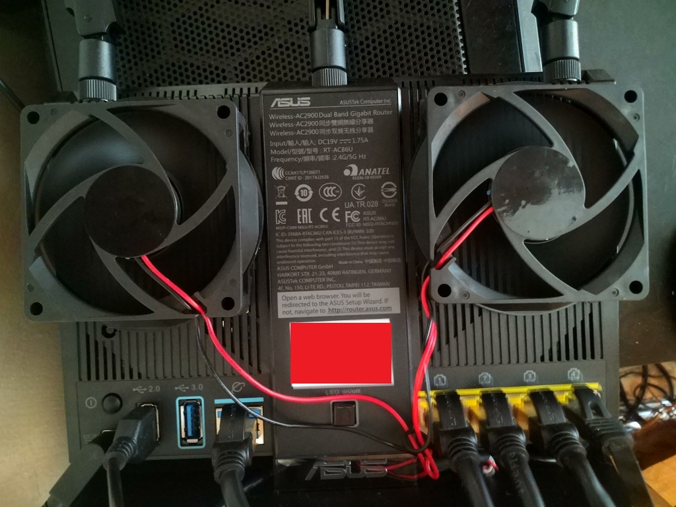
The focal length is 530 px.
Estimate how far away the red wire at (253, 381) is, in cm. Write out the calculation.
Edge pixels: (140, 258), (451, 258)
Real span ≈ 10.1 cm
Span in the image = 451 − 140 = 311 px
Depth = focal length × real span / span in the image = 530 × 10.1 / 311 = 17.2 cm
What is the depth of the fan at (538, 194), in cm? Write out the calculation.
Edge pixels: (410, 196), (646, 196)
Real span ≈ 7.9 cm
Span in the image = 646 − 410 = 236 px
Depth = focal length × real span / span in the image = 530 × 7.9 / 236 = 17.7 cm
